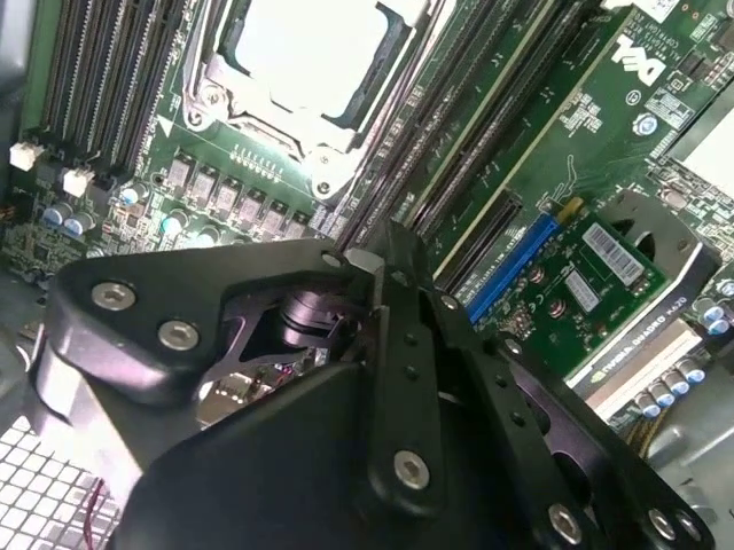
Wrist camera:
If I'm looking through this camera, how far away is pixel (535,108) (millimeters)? 155 millimeters
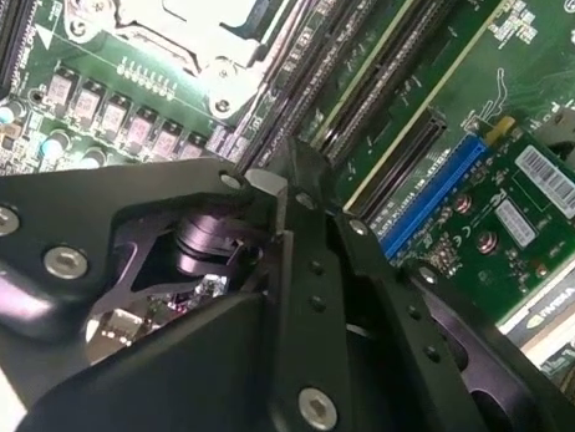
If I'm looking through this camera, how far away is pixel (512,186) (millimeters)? 154 millimeters
